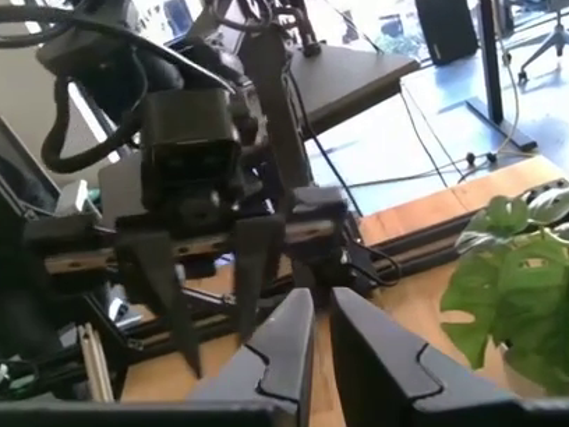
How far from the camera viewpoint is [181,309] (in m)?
0.23

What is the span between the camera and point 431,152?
8.394ft

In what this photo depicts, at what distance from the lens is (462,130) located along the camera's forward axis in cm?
264.0

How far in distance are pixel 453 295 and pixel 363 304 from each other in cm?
33.1

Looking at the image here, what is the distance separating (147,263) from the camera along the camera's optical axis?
0.24 meters

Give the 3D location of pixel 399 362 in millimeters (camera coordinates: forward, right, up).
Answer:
(67, 17, -22)

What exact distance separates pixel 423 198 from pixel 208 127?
641 millimetres

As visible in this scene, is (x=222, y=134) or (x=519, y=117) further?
(x=519, y=117)

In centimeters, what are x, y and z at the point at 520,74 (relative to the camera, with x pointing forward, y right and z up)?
(292.8, 153.1, 89.7)

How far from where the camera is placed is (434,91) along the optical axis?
3.22 meters

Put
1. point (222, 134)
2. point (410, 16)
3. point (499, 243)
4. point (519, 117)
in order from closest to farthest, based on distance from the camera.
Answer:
1. point (222, 134)
2. point (499, 243)
3. point (519, 117)
4. point (410, 16)

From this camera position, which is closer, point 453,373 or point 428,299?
point 453,373

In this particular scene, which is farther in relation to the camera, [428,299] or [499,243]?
[428,299]

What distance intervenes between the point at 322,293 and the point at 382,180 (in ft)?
6.30

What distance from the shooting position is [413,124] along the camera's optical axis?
2908 millimetres

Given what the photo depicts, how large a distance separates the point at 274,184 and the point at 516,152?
2038mm

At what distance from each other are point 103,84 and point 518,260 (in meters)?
0.32

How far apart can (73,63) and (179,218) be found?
4.26 inches

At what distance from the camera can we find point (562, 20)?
304.5 cm

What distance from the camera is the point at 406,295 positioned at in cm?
64.0

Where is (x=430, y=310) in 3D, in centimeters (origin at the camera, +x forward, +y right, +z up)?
(60.4, 19.6, -13.1)

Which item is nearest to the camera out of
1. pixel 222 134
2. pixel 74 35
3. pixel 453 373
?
pixel 453 373

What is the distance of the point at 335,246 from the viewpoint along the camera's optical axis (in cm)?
31.3
